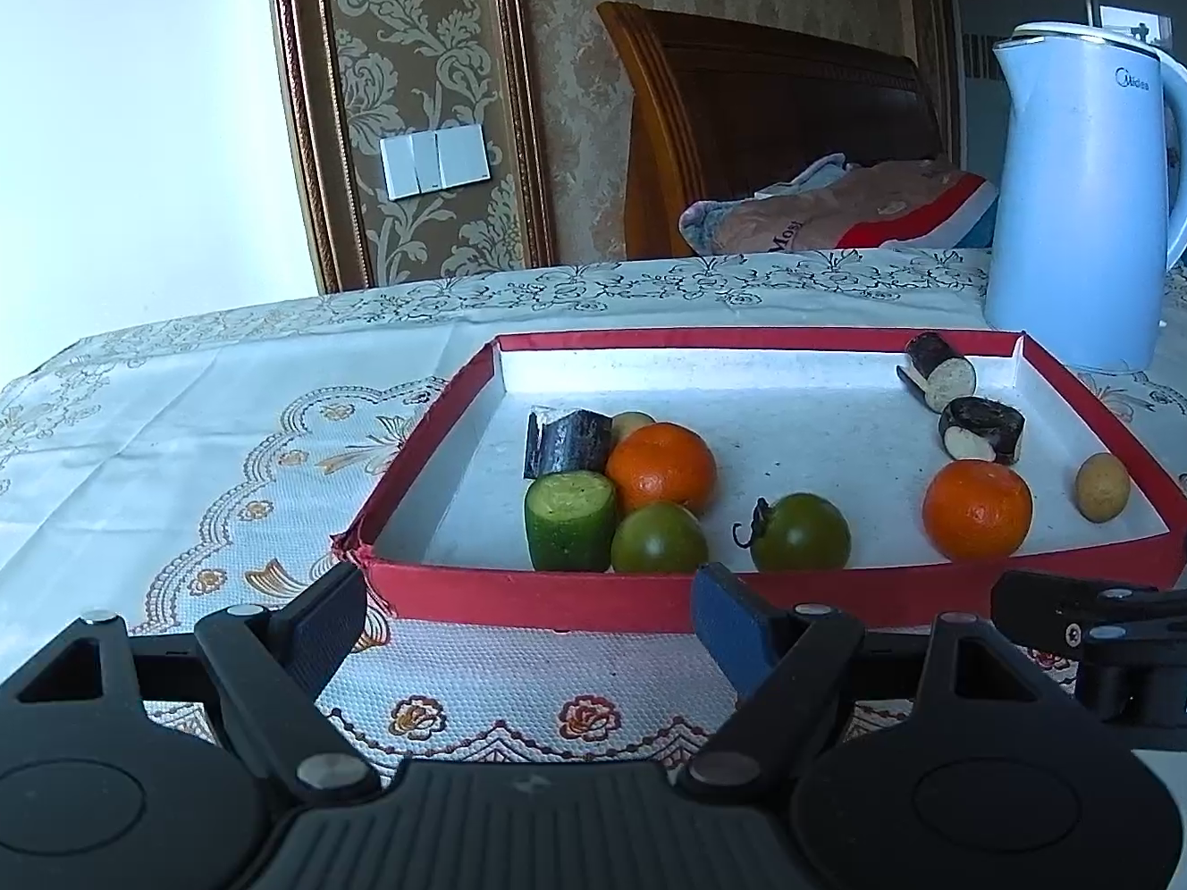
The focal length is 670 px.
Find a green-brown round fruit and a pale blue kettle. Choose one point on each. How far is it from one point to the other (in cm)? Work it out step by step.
Green-brown round fruit: at (659, 538), depth: about 21.1 cm
Pale blue kettle: at (1090, 239), depth: about 31.1 cm
Gap in the image plane: about 35.9 cm
Depth gap = 31.1 - 21.1 = 10.0 cm
Straight-line distance = sqrt(gap in the image plane^2 + depth gap^2) = sqrt(35.9^2 + 10.0^2) = 37.3 cm
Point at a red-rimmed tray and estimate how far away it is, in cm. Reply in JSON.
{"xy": [797, 409], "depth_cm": 32.6}
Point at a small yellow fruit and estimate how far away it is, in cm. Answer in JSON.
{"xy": [1100, 490], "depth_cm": 20.3}
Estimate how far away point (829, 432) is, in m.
0.305
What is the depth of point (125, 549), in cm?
28.1
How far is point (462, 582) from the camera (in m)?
0.206
